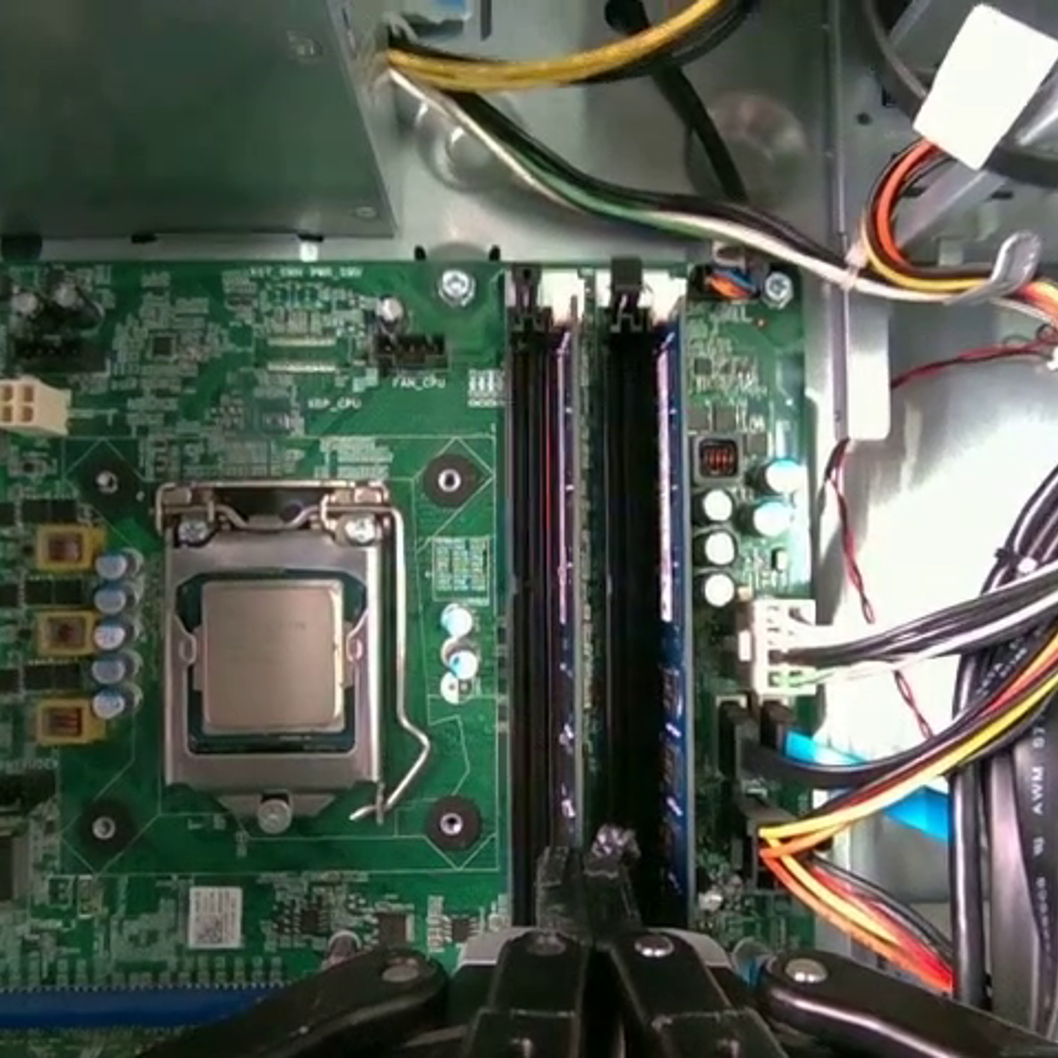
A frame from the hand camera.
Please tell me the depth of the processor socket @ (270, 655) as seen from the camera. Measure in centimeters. Looks like 18.6 cm.
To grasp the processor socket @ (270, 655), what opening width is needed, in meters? 0.031 m
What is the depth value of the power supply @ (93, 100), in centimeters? That's 14.4 cm.
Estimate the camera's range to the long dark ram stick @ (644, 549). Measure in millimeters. 186 mm or so.
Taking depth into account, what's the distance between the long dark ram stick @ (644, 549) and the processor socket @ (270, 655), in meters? 0.083 m
